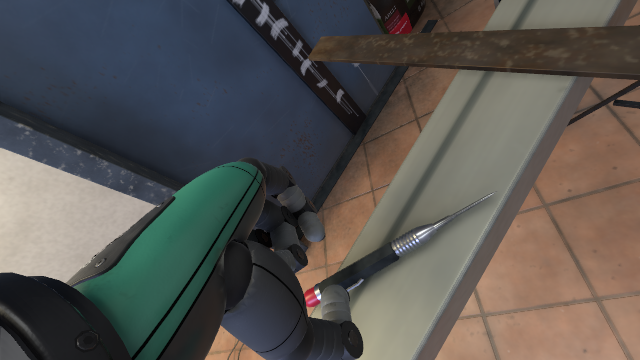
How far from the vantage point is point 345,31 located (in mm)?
1402

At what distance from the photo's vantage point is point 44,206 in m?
1.650

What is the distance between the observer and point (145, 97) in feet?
3.242

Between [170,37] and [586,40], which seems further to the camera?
[170,37]

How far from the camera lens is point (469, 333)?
38.52 inches

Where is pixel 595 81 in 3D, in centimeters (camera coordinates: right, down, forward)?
(101.6, -36.3, 108.0)

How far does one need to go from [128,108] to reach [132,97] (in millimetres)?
39

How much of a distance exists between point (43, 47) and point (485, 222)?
1.131 meters

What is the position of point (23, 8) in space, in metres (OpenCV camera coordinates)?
(-0.767, -0.443, 0.757)

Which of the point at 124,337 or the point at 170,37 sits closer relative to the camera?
the point at 124,337

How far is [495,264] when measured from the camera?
40.11 inches

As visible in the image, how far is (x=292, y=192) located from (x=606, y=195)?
1.181 metres

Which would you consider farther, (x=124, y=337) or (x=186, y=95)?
(x=186, y=95)

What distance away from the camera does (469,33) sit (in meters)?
0.235

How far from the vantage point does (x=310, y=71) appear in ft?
4.371

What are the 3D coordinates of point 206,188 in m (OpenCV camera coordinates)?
(-0.042, 0.003, 0.108)

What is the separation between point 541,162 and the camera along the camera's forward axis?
19.2cm

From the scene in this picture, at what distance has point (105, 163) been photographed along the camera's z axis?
85.6 cm

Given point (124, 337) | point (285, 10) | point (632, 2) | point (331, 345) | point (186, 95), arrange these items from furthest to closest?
point (285, 10)
point (186, 95)
point (632, 2)
point (331, 345)
point (124, 337)

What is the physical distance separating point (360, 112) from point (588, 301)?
3.920ft

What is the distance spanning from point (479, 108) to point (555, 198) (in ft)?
3.467

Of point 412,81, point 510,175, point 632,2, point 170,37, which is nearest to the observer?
point 510,175

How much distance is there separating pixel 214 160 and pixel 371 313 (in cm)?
113.7
